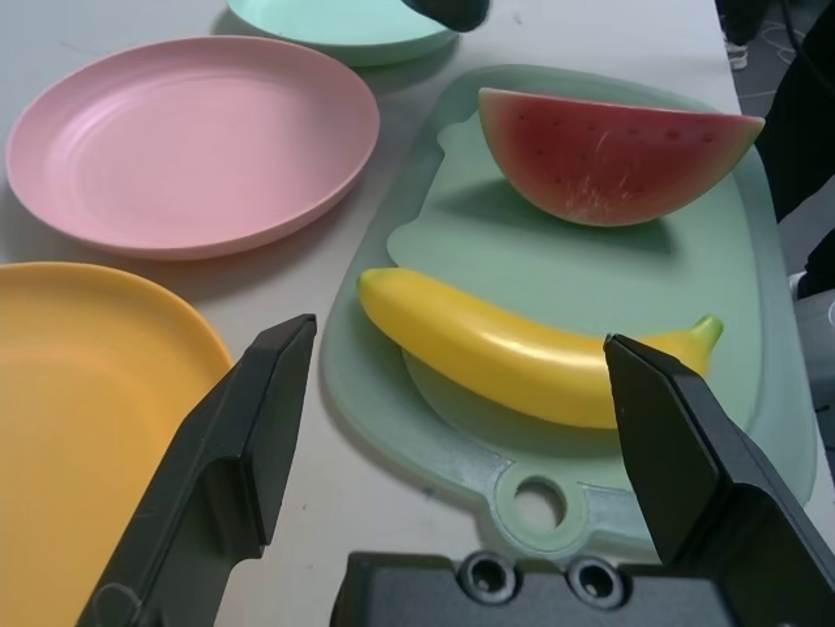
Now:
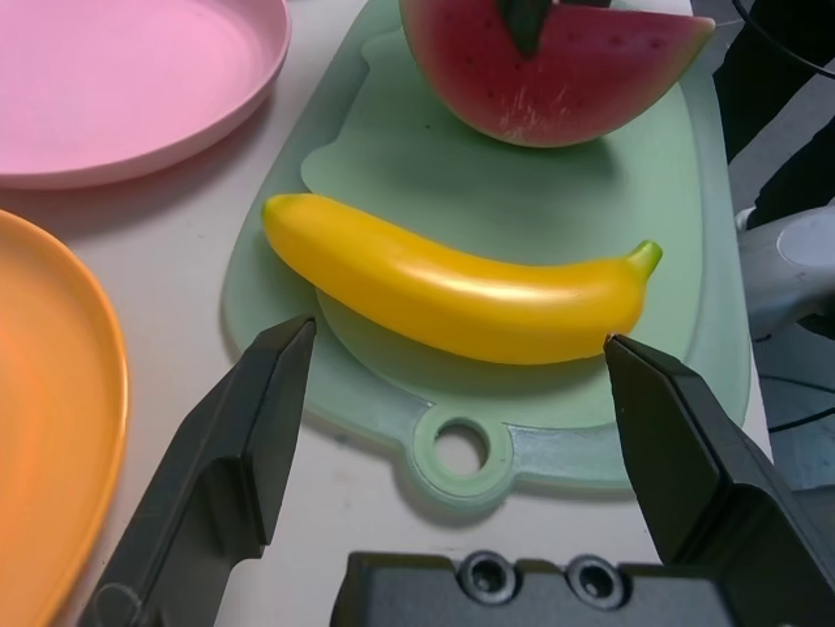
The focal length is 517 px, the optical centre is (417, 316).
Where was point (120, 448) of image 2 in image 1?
hidden
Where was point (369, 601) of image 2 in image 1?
on the gripper
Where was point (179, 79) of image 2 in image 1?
[281, 164]
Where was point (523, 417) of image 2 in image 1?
[597, 478]
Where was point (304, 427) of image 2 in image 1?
[395, 479]
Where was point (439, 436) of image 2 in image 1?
[518, 492]
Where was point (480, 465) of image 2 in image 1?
[558, 522]
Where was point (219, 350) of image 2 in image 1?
[318, 405]
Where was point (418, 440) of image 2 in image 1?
[499, 495]
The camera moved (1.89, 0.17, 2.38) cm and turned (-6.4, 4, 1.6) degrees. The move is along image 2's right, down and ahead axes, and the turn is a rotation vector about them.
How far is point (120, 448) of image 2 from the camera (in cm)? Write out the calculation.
Same point in image 1: hidden, so can't triangulate
Depth ≈ 15.7 cm
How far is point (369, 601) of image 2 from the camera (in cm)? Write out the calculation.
Same point in image 1: it moves with the camera, so can't triangulate
Depth ≈ 5.4 cm
